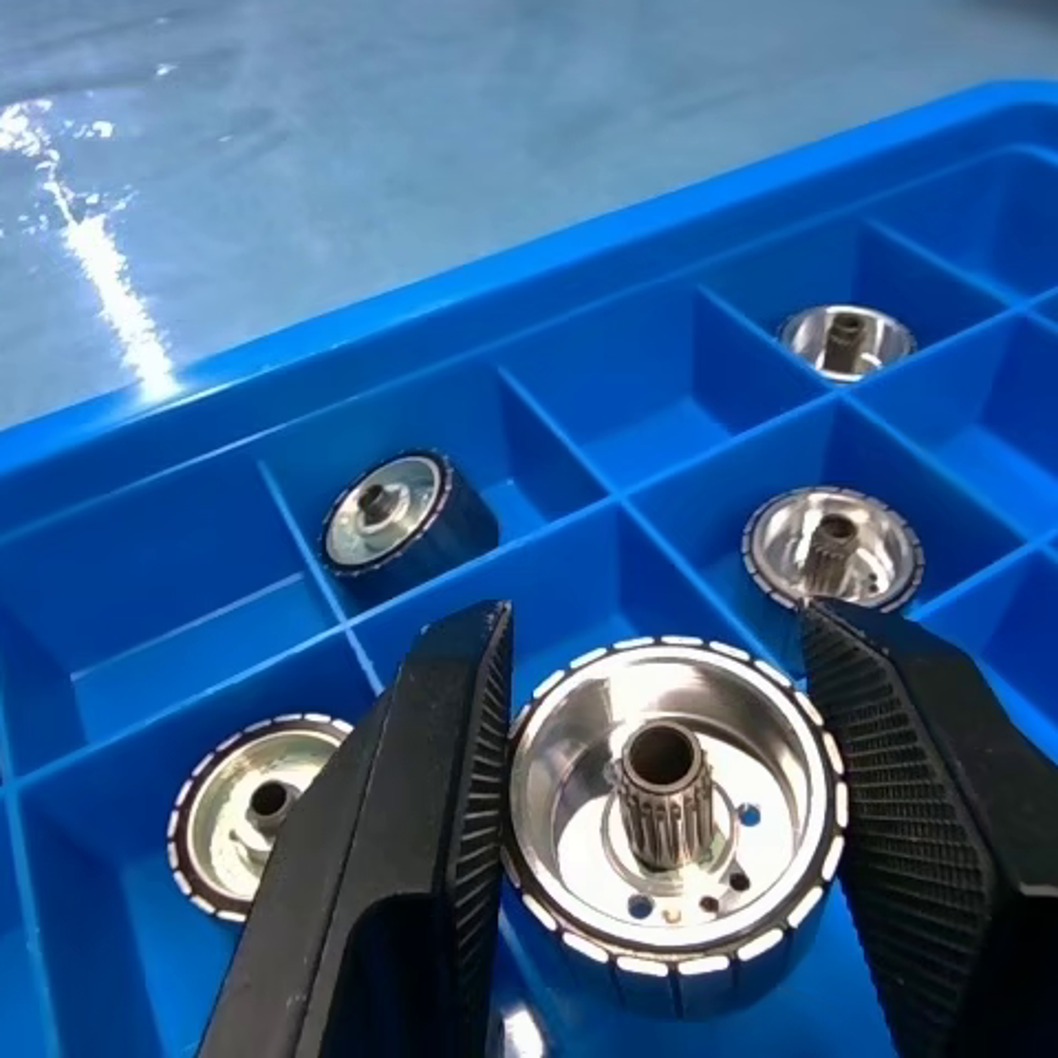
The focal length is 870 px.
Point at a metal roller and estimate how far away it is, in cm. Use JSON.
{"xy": [668, 818], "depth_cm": 7.9}
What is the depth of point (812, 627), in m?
0.10
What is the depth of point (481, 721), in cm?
7.7
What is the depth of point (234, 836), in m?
0.13
